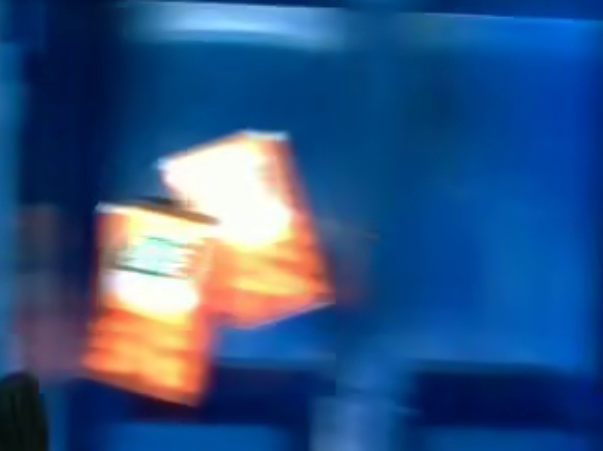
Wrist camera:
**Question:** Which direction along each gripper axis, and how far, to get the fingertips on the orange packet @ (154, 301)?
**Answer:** 0.060 metres to the left, 0.044 metres down, 0.085 metres forward

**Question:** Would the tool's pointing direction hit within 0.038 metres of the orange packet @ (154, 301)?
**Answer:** no

